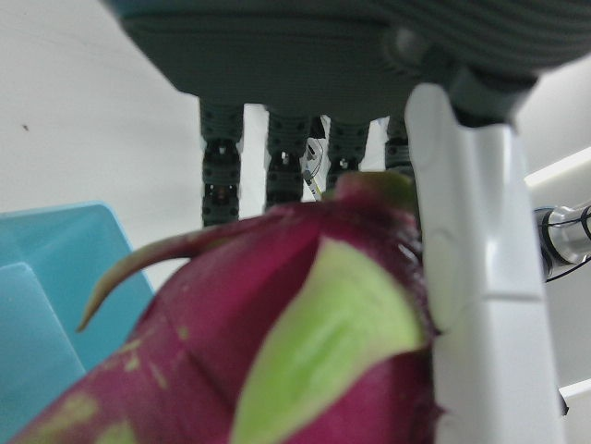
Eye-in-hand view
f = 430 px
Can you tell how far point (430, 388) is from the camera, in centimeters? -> Roughly 7.7 centimeters.
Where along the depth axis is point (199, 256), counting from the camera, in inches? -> I'd say 3.7 inches.
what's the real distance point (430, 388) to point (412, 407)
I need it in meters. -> It's about 0.005 meters.
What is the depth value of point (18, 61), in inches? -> The depth is 18.9 inches.
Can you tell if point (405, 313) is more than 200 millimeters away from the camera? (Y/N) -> N
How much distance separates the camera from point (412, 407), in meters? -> About 0.077 meters.
